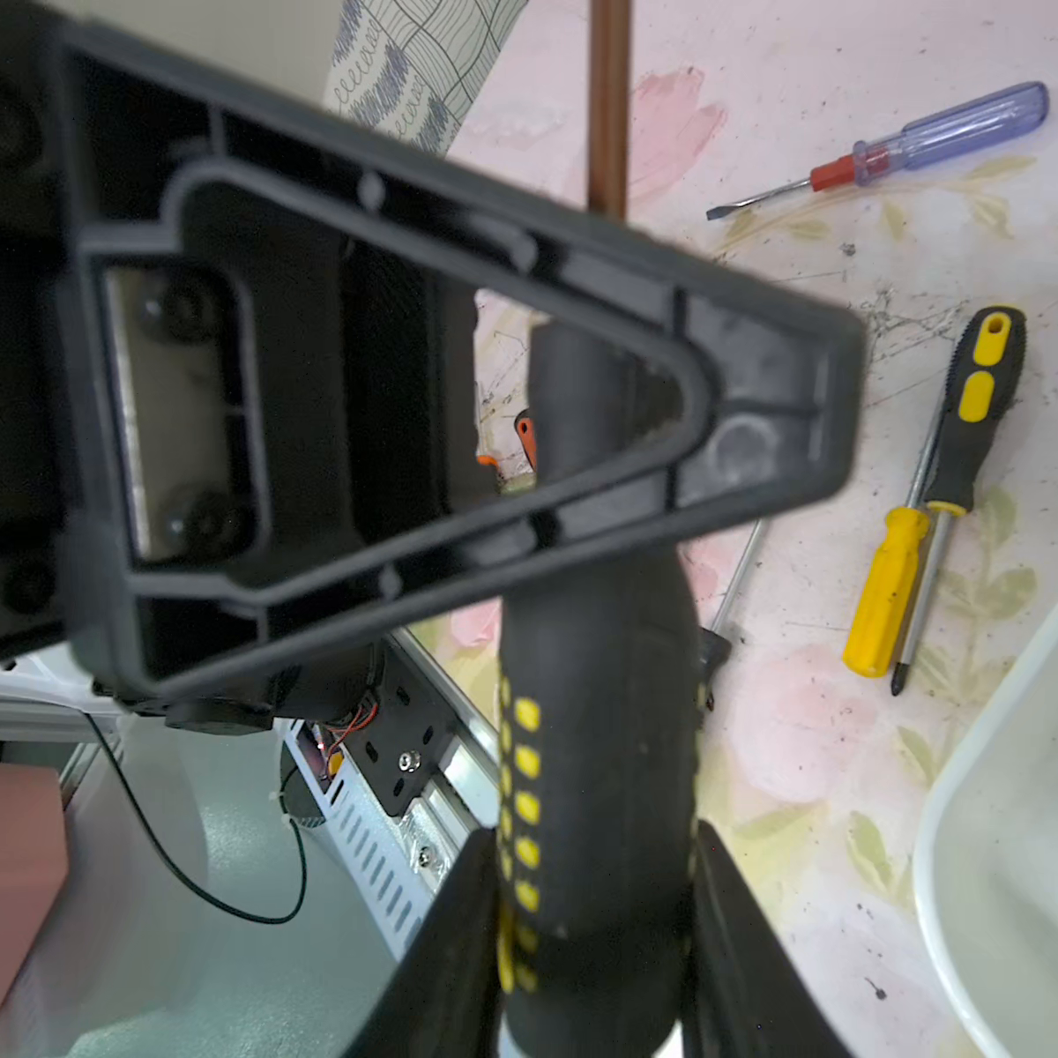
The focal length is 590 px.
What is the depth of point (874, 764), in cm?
24.7
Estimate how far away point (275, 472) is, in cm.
6.9
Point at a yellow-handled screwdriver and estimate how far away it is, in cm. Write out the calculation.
Location: (883, 604)
Endpoints: (862, 674), (945, 403)
Size in pixels = sqrt((945 - 862)^2 + (674 - 403)^2) = 283 px
True size: about 11.7 cm
Distance = focal length * true size / size in pixels = 590 * 11.7 / 283 = 24.4 cm
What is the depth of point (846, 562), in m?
0.28
